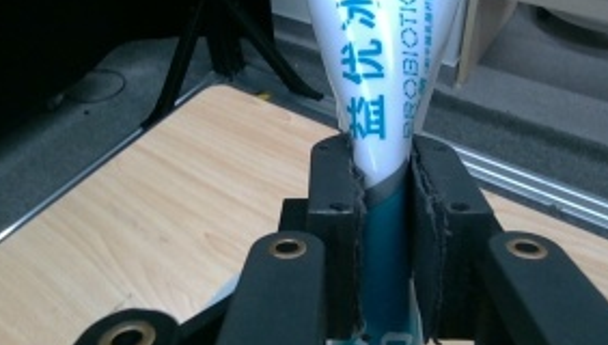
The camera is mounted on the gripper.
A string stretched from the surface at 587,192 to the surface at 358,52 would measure 1.3 m.
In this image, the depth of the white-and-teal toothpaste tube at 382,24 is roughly 0.1 m.
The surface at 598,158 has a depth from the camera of 1.2 m.
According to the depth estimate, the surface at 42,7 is 1.3 m from the camera.
